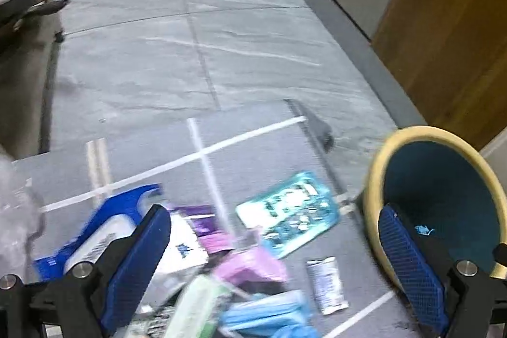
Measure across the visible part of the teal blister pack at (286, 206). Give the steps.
Physical size ≈ 6.9 cm
Edges: (274, 187), (308, 242)
Size in the image = sqrt((308 - 274)^2 + (242 - 187)^2) = 65 px
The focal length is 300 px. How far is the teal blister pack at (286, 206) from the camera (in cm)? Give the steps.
Depth = focal length * physical size / size in the image = 300 * 6.9 / 65 = 31.8 cm
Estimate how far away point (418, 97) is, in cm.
65.4
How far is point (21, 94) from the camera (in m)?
0.439
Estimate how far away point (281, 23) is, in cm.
92.4
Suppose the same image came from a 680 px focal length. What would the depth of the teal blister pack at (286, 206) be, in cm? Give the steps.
Depth = focal length * physical size / size in the image = 680 * 6.9 / 65 = 72.2 cm
